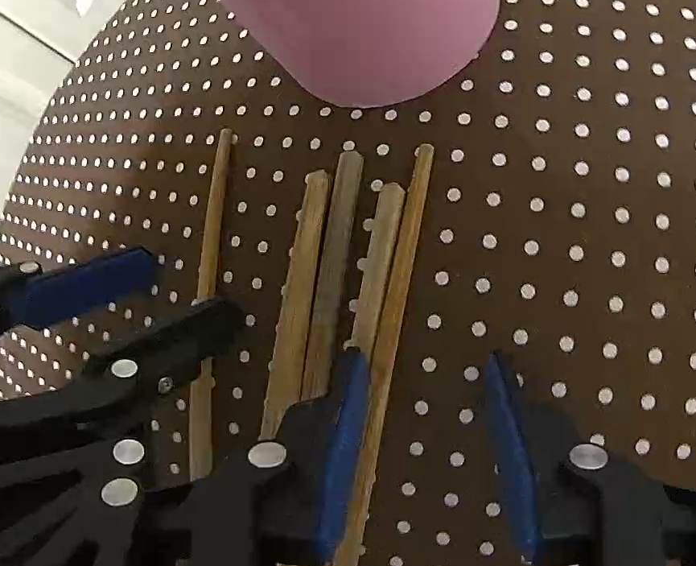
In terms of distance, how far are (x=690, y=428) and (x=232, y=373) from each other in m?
0.131

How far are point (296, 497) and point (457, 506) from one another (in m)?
0.060

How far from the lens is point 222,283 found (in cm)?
15.9

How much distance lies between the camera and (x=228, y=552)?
6.2cm

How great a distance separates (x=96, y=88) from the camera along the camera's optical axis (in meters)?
0.213

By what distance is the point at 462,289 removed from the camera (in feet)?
0.417

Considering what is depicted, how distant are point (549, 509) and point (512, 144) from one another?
0.096 metres

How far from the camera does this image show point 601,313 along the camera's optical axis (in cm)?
11.2

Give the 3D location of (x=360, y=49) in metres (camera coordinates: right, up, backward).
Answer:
(0.002, 0.060, -0.119)

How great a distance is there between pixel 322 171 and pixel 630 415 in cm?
11.0

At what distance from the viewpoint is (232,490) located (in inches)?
2.93

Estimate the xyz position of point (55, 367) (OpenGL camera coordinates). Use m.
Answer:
(-0.133, -0.040, -0.193)

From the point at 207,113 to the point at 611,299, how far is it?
15.2 cm

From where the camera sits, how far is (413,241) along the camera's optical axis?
132 millimetres

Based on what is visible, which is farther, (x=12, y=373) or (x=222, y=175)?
(x=12, y=373)

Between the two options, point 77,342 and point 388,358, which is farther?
point 77,342

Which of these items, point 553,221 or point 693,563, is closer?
point 693,563

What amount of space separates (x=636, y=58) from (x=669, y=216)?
5.0 centimetres

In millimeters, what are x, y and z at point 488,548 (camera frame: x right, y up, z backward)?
(34, -71, -113)

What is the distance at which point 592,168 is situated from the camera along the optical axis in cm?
11.8

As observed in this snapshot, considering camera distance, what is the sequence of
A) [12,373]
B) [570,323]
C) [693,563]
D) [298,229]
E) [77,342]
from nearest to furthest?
[693,563] < [570,323] < [298,229] < [77,342] < [12,373]

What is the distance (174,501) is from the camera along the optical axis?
78 mm

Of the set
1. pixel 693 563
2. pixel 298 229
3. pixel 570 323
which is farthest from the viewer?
pixel 298 229
